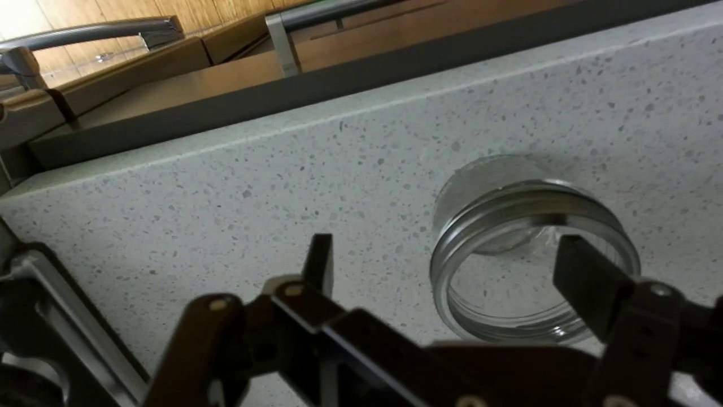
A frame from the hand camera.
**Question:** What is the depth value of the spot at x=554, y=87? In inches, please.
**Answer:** 8.3 inches

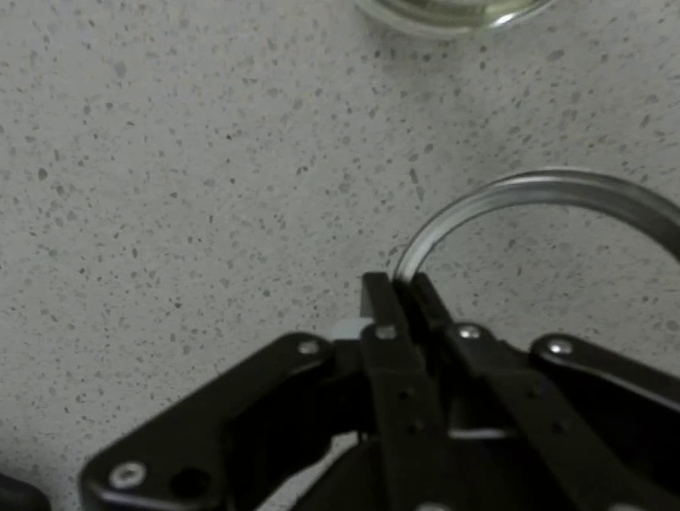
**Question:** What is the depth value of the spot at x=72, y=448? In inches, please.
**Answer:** 9.5 inches

